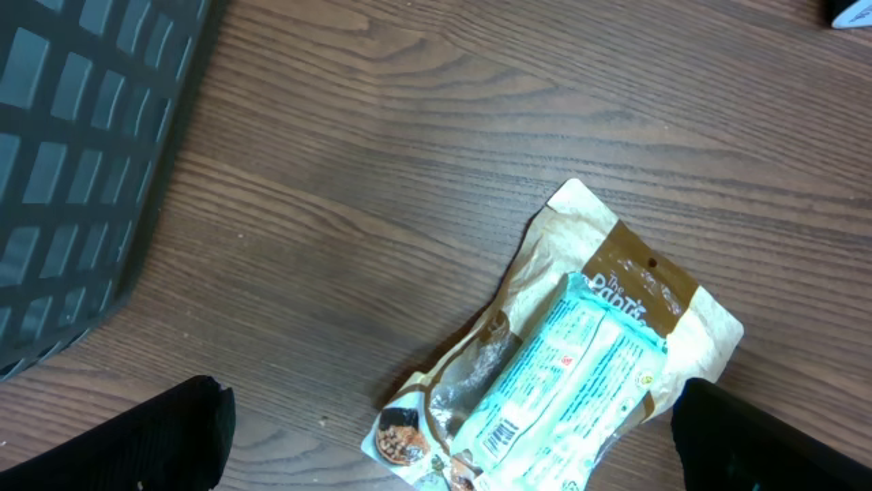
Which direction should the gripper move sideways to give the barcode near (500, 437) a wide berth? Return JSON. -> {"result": "left"}
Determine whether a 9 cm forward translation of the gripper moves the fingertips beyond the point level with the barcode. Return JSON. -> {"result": false}
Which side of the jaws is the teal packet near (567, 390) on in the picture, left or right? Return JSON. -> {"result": "right"}
